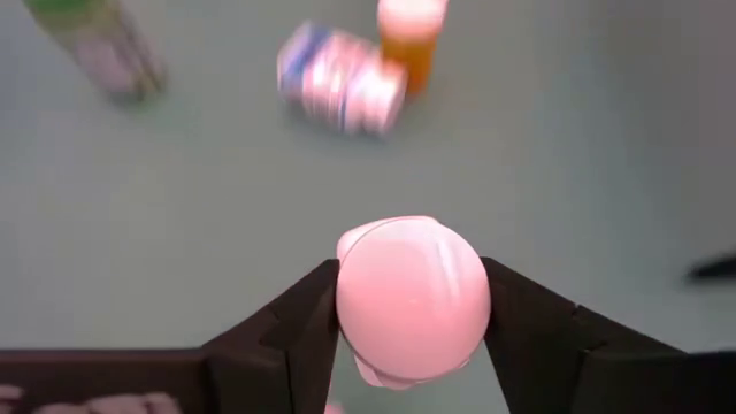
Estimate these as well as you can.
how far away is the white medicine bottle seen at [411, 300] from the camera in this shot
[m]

0.088 m

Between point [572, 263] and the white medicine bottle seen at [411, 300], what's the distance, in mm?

193 mm

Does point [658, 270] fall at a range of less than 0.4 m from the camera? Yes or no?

yes

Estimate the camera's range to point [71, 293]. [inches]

8.9 in

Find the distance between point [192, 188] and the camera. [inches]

10.1 in

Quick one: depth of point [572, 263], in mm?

238 mm

